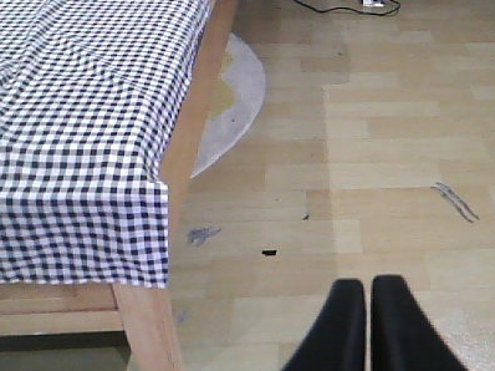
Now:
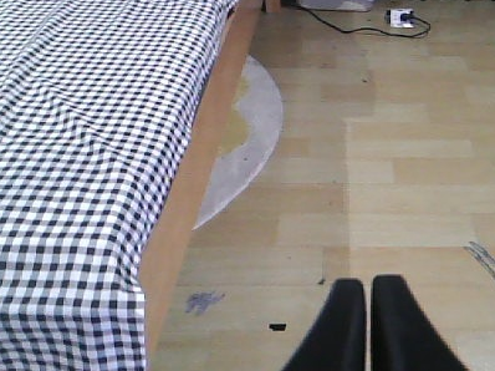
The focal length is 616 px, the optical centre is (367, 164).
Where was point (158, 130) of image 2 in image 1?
[165, 69]
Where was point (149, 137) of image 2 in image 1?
[159, 75]
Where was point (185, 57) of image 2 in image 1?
[183, 16]
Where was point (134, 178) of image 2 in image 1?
[150, 103]
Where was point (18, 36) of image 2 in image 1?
[32, 1]
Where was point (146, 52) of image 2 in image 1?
[148, 12]
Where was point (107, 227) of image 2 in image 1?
[132, 135]
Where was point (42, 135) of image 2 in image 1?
[68, 73]
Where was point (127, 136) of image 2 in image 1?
[140, 73]
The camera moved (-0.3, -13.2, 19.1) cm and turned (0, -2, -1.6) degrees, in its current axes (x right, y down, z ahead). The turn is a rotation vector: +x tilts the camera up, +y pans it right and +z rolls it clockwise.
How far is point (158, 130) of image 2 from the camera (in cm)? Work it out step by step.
In image 1: (165, 69)
Lens distortion: small
Without the rotation = (165, 69) rotated by (0, 2, 1.6) degrees = (191, 65)
Parallax in y = 65 - 130 = -65 px
Pixels from centre = 65 - 164 = -99 px
Depth = (focal length * move down - pixels from centre * move ahead) / parallax = (616 * (-13.2) - (-99) * 19.1) / (-65) = (-8131.2 - (-1890.9)) / (-65) = -6240.3 / (-65) = 96.0 cm
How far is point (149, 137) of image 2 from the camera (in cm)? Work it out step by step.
In image 1: (159, 75)
Lens distortion: small
Without the rotation = (159, 75) rotated by (0, 2, 1.6) degrees = (185, 71)
Parallax in y = 71 - 137 = -66 px
Pixels from centre = 71 - 164 = -93 px
Depth = (focal length * move down - pixels from centre * move ahead) / parallax = (616 * (-13.2) - (-93) * 19.1) / (-66) = (-8131.2 - (-1776.3)) / (-66) = -6354.9 / (-66) = 96.3 cm
